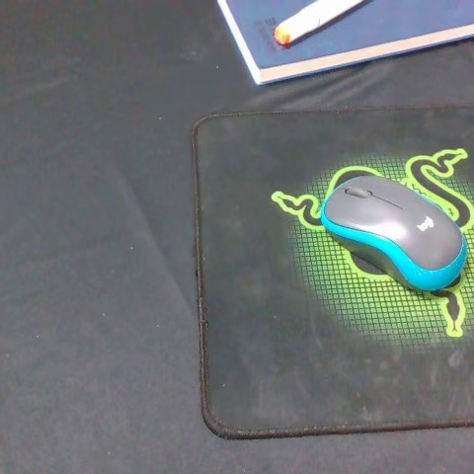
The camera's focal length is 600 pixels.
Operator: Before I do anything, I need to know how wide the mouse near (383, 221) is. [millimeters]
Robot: 53 mm
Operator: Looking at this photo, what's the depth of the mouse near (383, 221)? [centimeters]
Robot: 36.8 cm
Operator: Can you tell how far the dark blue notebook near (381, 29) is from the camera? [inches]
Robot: 19.7 in
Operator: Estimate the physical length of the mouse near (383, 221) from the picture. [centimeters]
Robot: 9.4 cm
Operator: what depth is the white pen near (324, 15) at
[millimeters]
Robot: 493 mm
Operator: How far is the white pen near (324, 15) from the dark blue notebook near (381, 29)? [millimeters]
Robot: 50 mm
